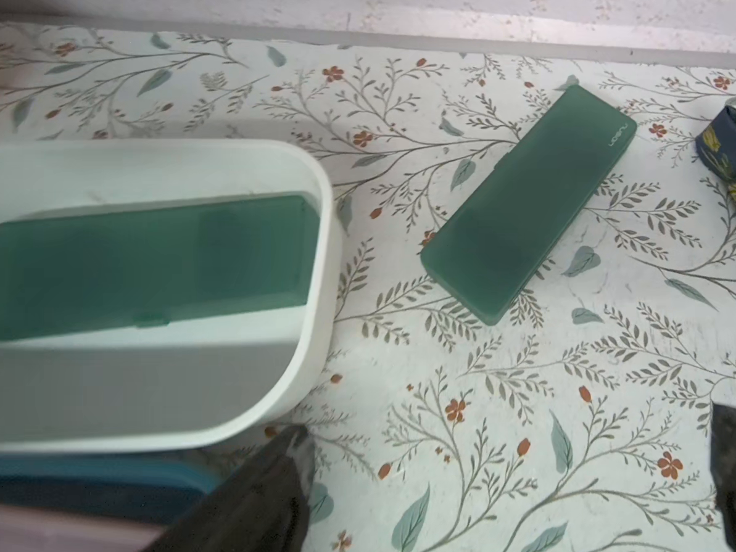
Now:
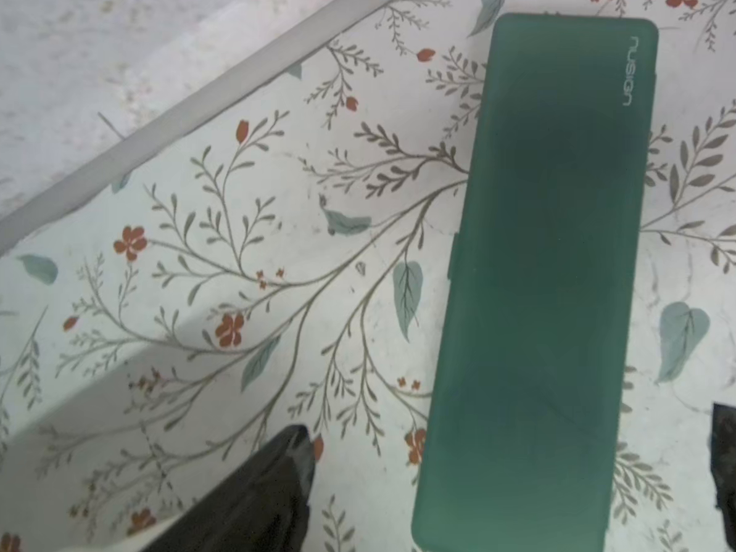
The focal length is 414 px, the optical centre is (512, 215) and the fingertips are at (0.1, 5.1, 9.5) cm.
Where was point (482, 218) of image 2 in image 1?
[516, 160]
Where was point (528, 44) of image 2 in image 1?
[578, 102]
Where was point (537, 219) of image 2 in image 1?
[545, 168]
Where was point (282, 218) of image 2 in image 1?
[419, 108]
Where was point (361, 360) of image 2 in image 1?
[422, 188]
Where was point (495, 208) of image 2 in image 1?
[526, 158]
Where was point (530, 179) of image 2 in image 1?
[551, 151]
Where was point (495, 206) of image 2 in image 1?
[525, 158]
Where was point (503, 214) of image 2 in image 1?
[532, 157]
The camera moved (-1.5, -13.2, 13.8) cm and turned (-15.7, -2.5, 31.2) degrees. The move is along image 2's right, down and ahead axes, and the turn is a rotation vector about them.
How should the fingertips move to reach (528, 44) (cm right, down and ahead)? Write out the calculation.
Same point in image 1: (578, 102)
Lens distortion: small
Without the rotation = (578, 102) rotated by (15.7, 2.5, -31.2) degrees = (495, -55)
Shift in y = -55 − 44 = -99 px
Pixels from centre = -55 − 215 = -270 px
Depth = (focal length × move down − pixels from centre × move ahead) / shift = (414 × (-13.2) − (-270) × 13.8) / (-99) = (-5464.8 − (-3726)) / (-99) = -1738.8 / (-99) = 17.6 cm
Right of the camera ≈ 0.7 cm
Down from the camera ≈ -6.8 cm
Offset = (right, down, depth) − fingertips = (0.7, -6.8, 17.6) − (0.1, 5.1, 9.5) = (0.6, -11.9, 8.1) cm
Would the fingertips close on that exact spot? no
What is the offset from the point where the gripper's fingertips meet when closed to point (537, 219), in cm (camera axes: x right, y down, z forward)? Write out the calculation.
Same point in image 1: (545, 168)
Lens distortion: small
Without the rotation = (545, 168) rotated by (15.7, 2.5, -31.2) degrees = (502, 35)
Shift in y = 35 − 219 = -184 px
Pixels from centre = 35 − 215 = -180 px
Depth = (focal length × move down − pixels from centre × move ahead) / shift = (414 × (-13.2) − (-180) × 13.8) / (-184) = (-5464.8 − (-2484)) / (-184) = -2980.8 / (-184) = 16.2 cm
Right of the camera = (x − centre x) × depth / focal length = (537 − 512) × 16.2 / 414 = 1.0 cm
Down from the camera = (y − centre y) × depth / focal length = (219 − 215) × 16.2 / 414 = 0.2 cm
Offset = (right, down, depth) − fingertips = (1.0, 0.2, 16.2) − (0.1, 5.1, 9.5) = (0.9, -4.9, 6.7) cm
Would the fingertips close on that exact spot? no
